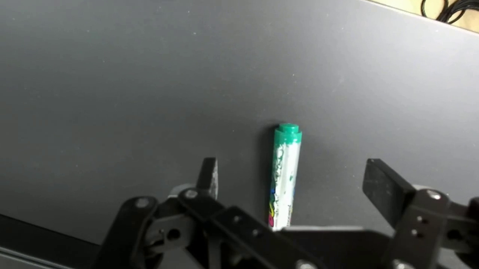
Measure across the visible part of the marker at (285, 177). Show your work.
Physical size ≈ 1.8 cm
Edges: (272, 176), (295, 178)
Size in pixels = √((295 − 272)² + (178 − 176)²) = 23 px
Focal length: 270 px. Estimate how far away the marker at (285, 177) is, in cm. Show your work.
Depth = focal length × physical size / size in pixels = 270 × 1.8 / 23 = 21.1 cm
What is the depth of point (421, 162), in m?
0.22
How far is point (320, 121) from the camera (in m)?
0.21
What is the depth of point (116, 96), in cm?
20.1
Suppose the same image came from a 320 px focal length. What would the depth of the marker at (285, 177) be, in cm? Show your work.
Depth = focal length × physical size / size in pixels = 320 × 1.8 / 23 = 25.0 cm
